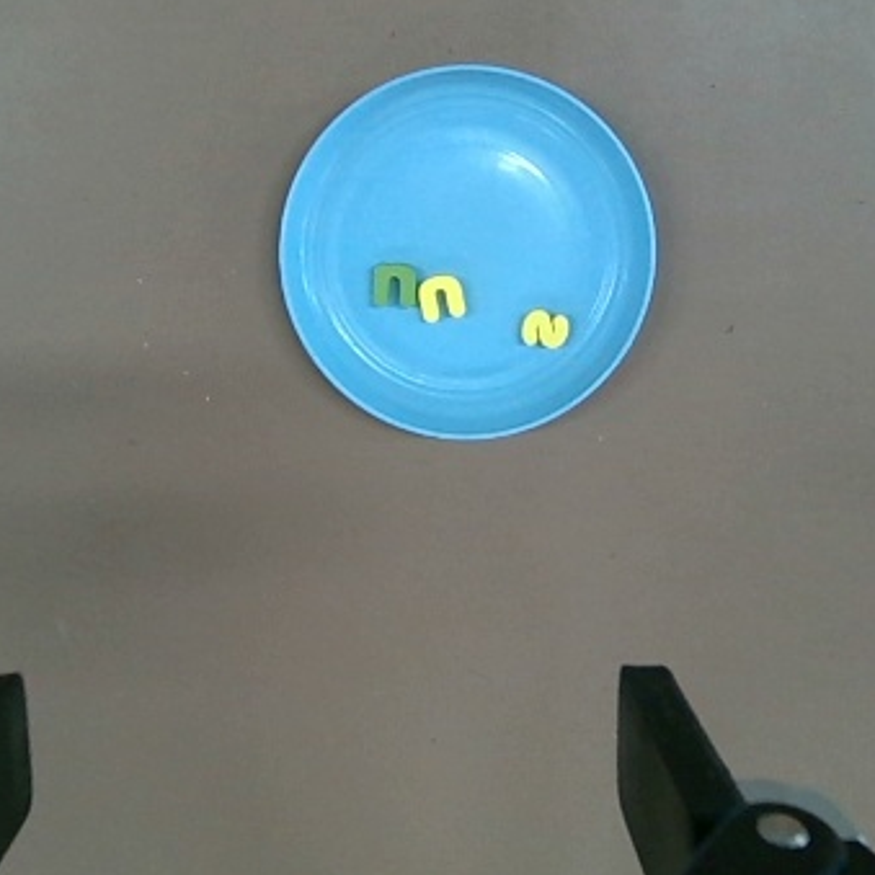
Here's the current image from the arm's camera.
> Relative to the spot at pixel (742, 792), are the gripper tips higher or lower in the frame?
Higher
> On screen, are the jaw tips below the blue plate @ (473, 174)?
Yes
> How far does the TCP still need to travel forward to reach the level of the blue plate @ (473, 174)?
385 mm
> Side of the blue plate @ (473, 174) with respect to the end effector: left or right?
Right
